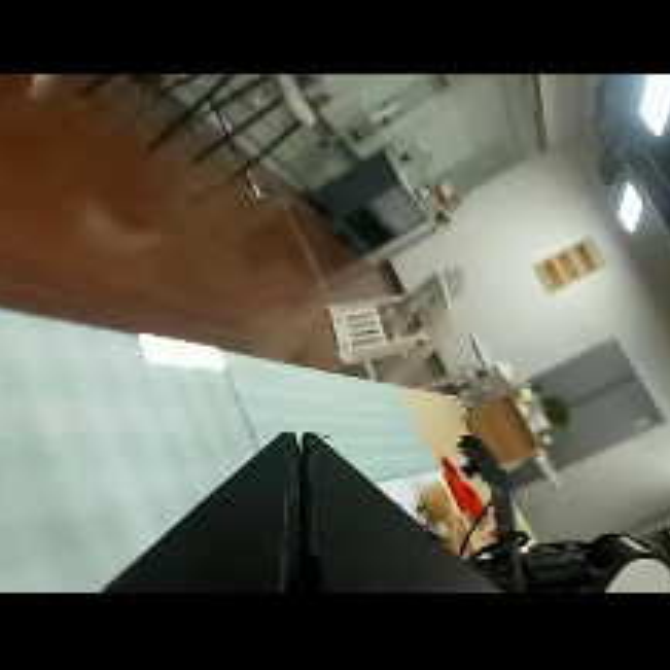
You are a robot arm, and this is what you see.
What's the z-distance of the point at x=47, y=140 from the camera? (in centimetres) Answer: 299 cm
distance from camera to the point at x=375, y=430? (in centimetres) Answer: 181 cm
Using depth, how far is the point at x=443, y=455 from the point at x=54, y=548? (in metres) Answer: 1.91 m
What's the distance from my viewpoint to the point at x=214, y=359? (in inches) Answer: 45 in
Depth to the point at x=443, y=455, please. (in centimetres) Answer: 244 cm
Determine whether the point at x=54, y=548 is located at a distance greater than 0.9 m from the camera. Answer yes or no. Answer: no
